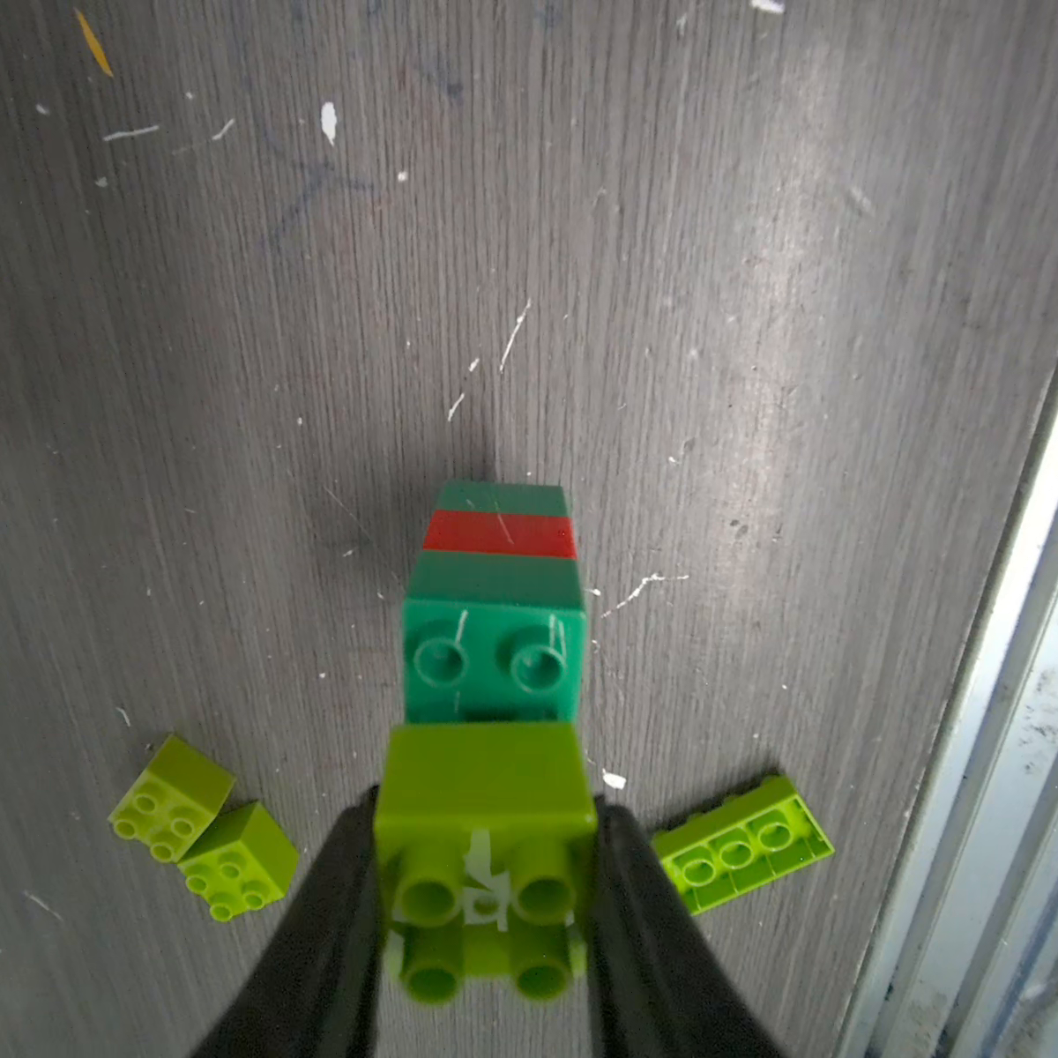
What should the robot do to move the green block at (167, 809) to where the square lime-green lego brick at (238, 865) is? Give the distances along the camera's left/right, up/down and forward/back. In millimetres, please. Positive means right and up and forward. (26, -22, 3)
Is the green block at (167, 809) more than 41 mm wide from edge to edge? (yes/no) no
